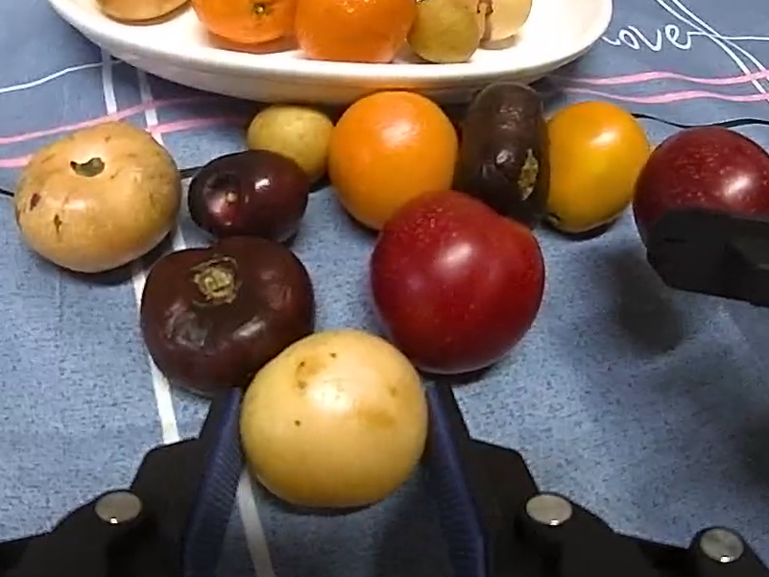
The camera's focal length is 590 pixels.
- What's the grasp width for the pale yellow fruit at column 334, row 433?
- 1.4 in
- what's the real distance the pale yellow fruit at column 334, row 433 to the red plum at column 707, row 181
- 3.7 in
